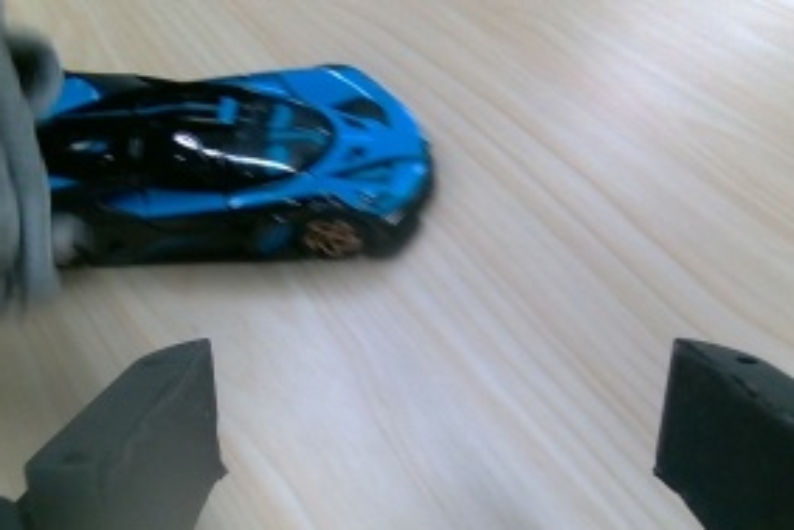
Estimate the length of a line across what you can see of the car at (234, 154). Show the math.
Physical size ≈ 6.1 cm
Edge pixels: (232, 77), (238, 258)
Size in the image = √((238 - 232)² + (258 - 77)²) = 181 px
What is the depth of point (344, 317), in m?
0.186
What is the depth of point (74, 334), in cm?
18.6
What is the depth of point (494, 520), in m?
0.154
